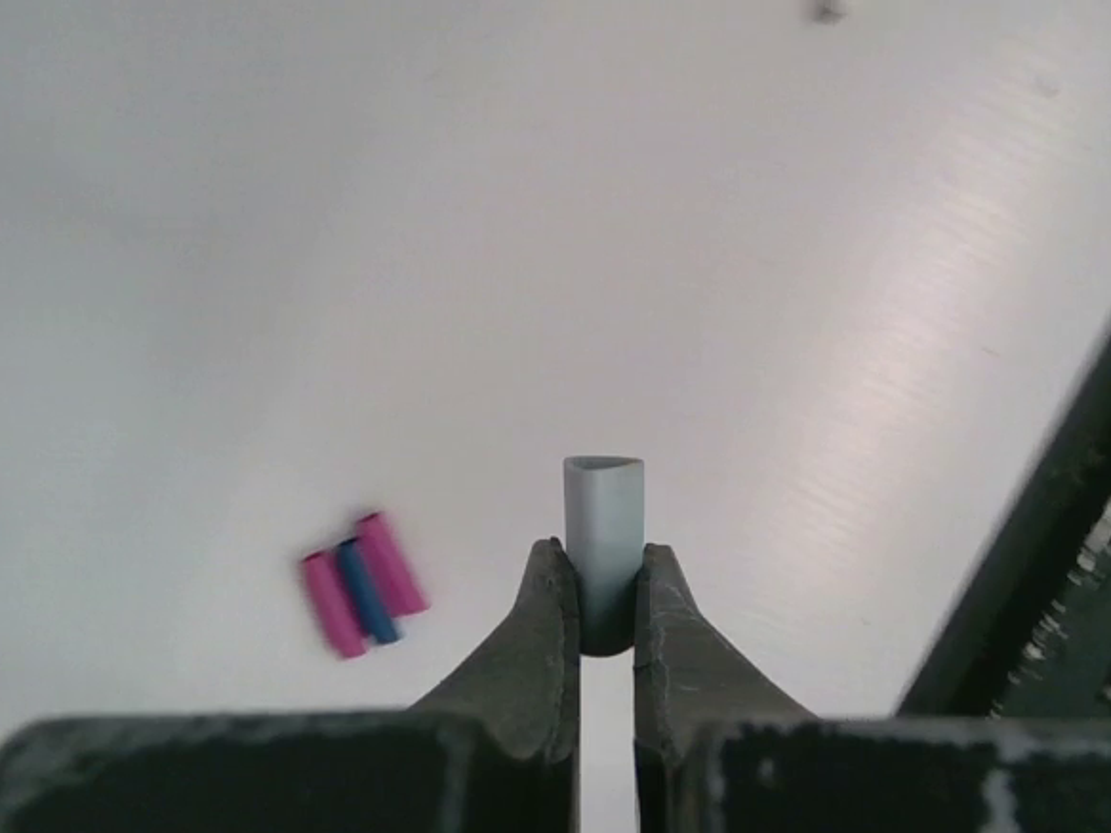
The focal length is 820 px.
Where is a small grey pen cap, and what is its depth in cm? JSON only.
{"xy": [605, 534], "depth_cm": 12.3}
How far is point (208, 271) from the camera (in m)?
0.283
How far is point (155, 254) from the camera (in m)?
0.280
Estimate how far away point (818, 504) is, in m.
0.324
